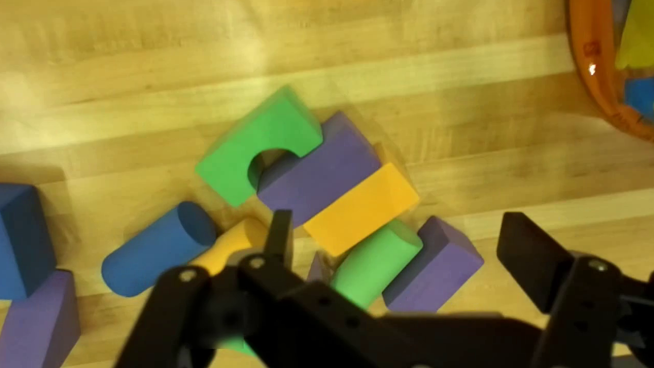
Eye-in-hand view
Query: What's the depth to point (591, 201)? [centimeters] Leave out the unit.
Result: 31.2
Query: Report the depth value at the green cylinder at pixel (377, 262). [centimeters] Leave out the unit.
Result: 26.3
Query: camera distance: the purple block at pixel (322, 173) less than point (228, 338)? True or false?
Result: False.
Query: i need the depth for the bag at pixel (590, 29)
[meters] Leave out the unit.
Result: 0.227
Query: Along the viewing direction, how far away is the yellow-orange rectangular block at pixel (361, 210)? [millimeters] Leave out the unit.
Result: 246
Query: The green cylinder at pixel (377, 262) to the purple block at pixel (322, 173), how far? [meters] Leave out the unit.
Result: 0.077
